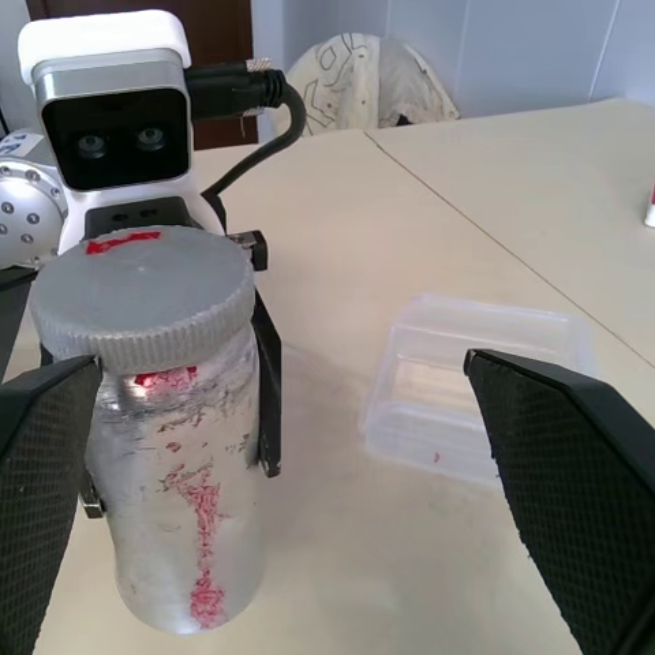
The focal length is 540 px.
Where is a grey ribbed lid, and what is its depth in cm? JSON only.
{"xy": [149, 299], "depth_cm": 11.4}
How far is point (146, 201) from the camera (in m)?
0.185
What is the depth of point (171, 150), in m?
0.171
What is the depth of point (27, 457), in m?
0.069
